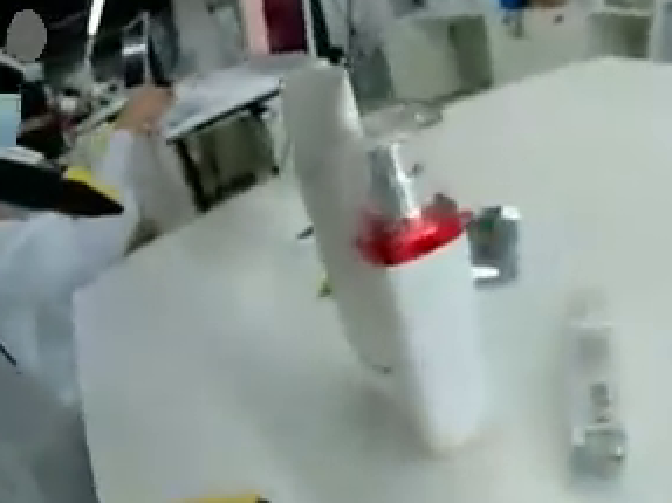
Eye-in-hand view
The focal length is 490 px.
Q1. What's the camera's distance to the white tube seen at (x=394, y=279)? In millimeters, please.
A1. It's roughly 179 mm from the lens.

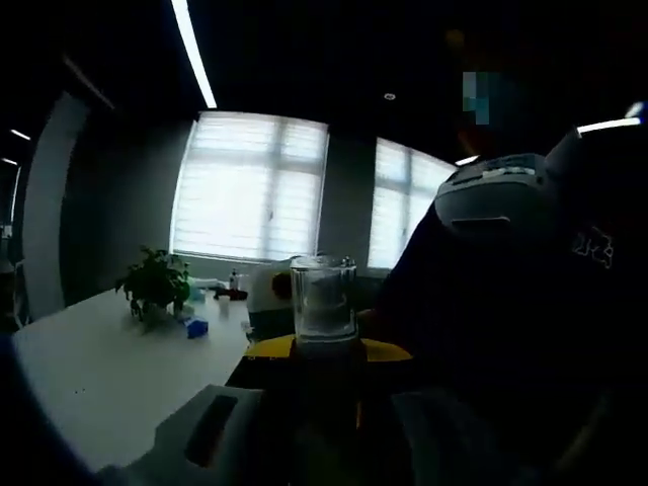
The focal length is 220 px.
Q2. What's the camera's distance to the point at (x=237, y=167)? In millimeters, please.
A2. It's roughly 2236 mm from the lens.

